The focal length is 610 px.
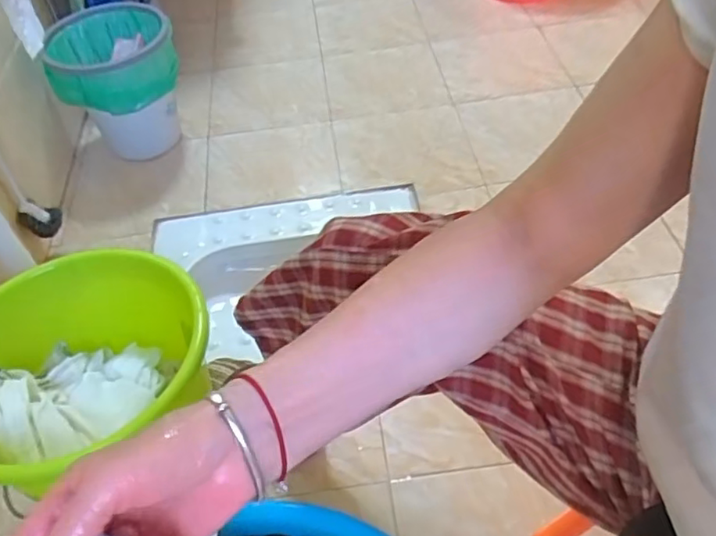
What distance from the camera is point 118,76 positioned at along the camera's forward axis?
1.20 m

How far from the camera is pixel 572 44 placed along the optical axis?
5.353 ft

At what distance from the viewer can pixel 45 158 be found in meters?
1.20

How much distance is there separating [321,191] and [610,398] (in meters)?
0.91

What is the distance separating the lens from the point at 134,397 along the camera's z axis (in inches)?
31.68

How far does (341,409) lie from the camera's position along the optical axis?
344mm

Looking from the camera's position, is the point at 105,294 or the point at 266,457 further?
the point at 105,294

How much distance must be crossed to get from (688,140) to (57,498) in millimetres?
350

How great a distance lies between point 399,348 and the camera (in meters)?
0.36

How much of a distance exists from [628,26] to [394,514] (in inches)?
58.55

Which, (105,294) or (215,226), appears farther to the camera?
(215,226)

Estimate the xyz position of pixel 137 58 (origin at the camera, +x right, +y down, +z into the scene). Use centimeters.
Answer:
(-44.6, -42.4, 121.8)

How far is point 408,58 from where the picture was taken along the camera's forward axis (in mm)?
1613

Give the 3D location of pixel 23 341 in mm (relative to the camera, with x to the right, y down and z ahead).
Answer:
(-442, 96, 794)

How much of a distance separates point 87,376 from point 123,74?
2.257 feet

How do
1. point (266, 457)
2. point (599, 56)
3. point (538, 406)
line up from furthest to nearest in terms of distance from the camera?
point (599, 56), point (538, 406), point (266, 457)

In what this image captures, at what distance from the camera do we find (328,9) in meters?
1.78

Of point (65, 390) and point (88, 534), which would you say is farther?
point (65, 390)

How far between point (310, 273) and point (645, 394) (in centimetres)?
30.8

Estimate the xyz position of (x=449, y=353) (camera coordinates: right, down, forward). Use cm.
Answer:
(5.6, 5.2, 37.4)

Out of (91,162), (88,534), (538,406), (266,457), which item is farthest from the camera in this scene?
(91,162)

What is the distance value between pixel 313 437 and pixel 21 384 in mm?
560

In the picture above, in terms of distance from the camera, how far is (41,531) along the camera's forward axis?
0.956 ft
